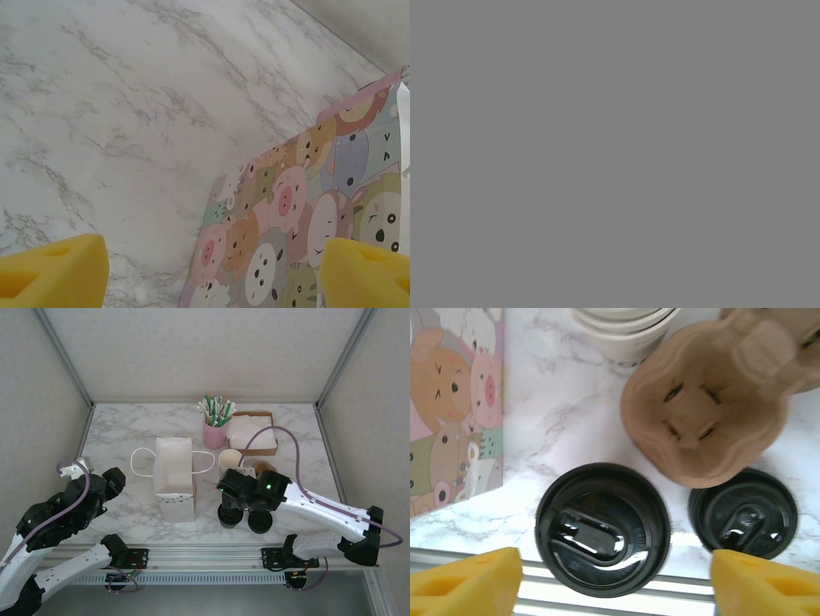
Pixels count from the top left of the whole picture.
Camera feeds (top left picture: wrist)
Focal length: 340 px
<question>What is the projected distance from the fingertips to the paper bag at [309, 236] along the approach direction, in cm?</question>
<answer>11.4</answer>
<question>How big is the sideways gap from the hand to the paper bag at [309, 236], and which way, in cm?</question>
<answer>right 6.7</answer>
